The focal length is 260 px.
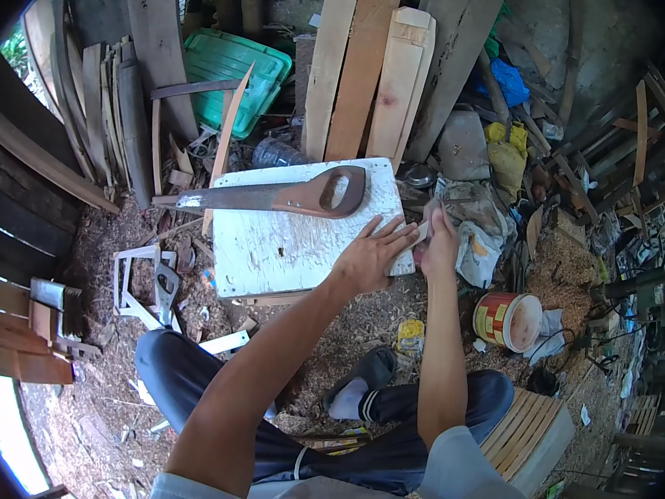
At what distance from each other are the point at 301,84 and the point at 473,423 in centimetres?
105.1

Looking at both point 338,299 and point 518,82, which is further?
point 518,82

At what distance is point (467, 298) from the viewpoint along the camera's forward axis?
82.6 cm

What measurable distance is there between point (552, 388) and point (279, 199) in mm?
1284

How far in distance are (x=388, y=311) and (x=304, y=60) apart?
836 millimetres

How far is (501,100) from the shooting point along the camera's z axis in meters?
0.700

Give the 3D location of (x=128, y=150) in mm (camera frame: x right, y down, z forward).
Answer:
(-723, -349, 641)

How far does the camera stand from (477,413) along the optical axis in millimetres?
371

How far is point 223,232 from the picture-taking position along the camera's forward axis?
1.367 feet

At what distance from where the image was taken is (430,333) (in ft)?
1.172

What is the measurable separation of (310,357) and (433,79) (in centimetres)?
91.0

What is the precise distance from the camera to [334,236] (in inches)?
17.33

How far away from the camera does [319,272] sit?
42.6 centimetres

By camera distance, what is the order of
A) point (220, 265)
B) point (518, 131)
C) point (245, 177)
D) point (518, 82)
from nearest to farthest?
point (220, 265) < point (245, 177) < point (518, 82) < point (518, 131)

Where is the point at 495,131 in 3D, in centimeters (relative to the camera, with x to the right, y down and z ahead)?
(66.6, -48.5, 81.2)

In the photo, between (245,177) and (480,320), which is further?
(480,320)

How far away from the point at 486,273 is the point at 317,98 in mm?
795

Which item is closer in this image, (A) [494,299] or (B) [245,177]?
(B) [245,177]

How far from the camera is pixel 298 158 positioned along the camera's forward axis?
0.746 m

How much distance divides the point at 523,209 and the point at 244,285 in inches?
48.02

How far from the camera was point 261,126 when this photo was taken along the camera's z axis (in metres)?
0.912

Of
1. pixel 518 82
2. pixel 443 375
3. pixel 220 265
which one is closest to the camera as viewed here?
pixel 443 375

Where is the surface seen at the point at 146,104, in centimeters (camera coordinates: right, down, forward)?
(-64.1, -49.7, 59.6)
